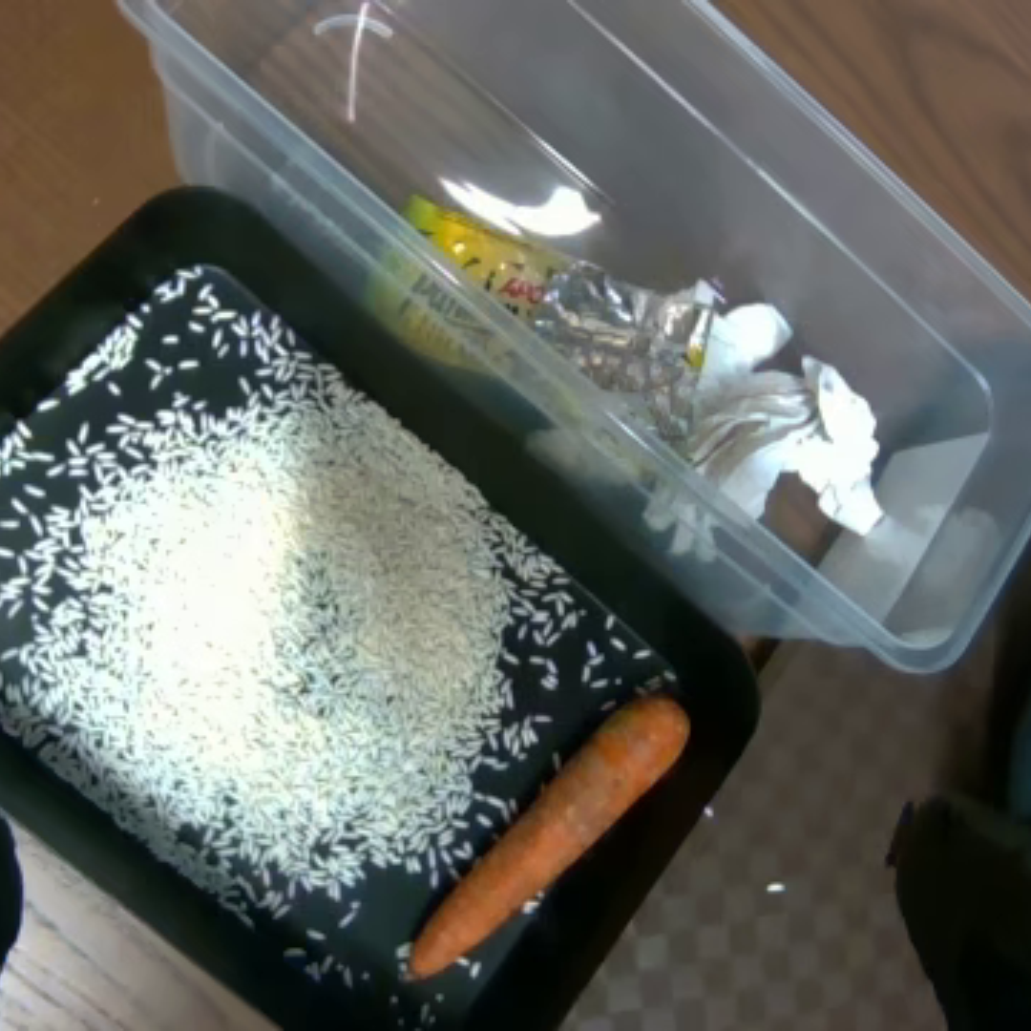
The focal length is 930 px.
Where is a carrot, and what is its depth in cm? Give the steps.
Location: (620, 763)
Endpoints: (409, 973), (676, 706)
Size in pixels = sqrt((676 - 409)^2 + (973 - 706)^2) = 378 px
Physical size ≈ 12.8 cm
Distance from the camera = focal length * physical size / size in pixels = 930 * 12.8 / 378 = 31.5 cm
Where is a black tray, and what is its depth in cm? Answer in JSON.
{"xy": [193, 227], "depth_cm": 32.1}
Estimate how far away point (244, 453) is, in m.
0.33
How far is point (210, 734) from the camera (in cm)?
31.3
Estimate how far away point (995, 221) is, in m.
0.44
